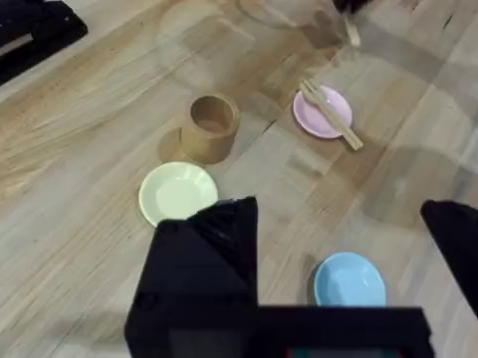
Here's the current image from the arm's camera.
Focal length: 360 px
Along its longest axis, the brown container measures 2.9 in.
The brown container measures 2.0 in across.
